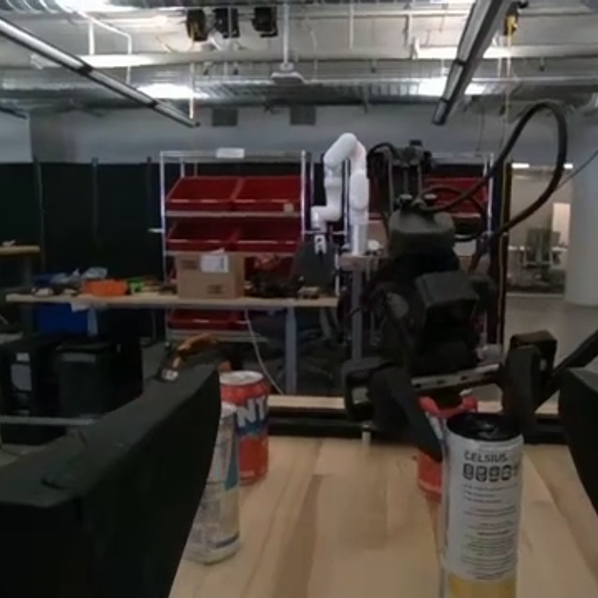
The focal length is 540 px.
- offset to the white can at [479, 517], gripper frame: right by 75 mm, down by 213 mm, forward by 205 mm
